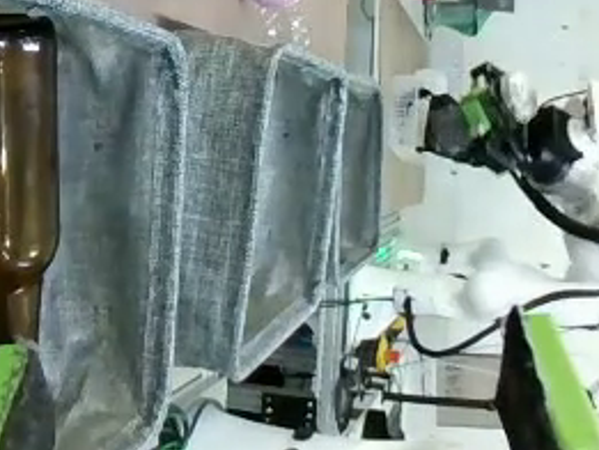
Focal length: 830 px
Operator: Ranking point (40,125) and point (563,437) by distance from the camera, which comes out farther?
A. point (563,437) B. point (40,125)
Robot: B
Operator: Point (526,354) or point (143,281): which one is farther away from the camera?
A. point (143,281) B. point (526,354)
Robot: A
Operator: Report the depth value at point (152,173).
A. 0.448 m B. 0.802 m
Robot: A
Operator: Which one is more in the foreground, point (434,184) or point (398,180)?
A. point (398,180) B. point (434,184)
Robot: A
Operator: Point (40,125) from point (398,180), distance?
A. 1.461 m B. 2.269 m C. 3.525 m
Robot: B
